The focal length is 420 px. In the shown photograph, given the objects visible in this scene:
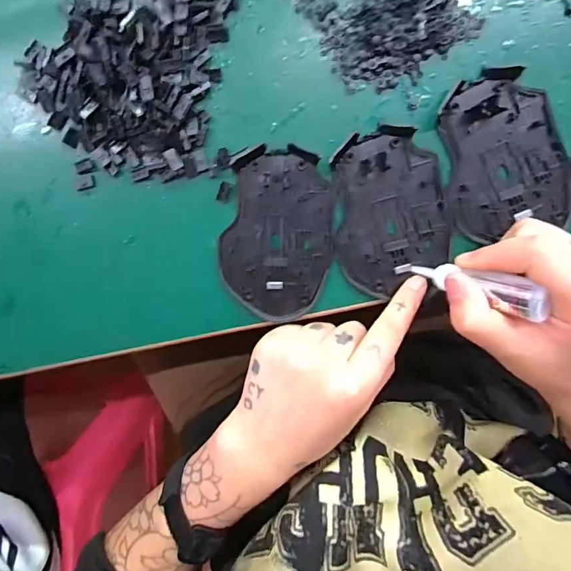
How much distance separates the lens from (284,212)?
281 millimetres

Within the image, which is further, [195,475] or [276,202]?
[195,475]

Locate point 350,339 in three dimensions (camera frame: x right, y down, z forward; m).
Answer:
(0.040, 0.032, 0.277)

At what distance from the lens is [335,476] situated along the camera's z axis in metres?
0.29

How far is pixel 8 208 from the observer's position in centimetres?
27.9

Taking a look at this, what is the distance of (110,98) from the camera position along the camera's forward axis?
24.9cm

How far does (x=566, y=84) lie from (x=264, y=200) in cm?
20.1

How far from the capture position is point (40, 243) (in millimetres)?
285

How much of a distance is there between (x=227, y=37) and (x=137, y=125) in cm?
8.3

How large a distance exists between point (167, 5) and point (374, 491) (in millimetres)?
329

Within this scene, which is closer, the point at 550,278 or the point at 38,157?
the point at 550,278

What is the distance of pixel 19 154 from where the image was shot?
0.27 m

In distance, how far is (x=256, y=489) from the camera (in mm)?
293

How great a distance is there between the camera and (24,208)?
0.28m

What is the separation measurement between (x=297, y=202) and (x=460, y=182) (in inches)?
4.17

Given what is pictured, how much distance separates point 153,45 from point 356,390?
245 millimetres

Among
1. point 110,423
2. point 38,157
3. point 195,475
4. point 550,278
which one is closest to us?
point 550,278

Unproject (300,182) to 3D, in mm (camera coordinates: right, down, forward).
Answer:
(9, -70, 277)

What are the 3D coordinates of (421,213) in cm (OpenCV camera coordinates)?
(8.8, -4.9, 28.3)

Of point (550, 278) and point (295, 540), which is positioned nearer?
point (550, 278)

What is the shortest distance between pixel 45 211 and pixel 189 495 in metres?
0.22

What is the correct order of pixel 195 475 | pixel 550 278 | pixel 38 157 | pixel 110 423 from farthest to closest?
pixel 110 423
pixel 195 475
pixel 38 157
pixel 550 278

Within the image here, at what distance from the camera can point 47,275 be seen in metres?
0.29
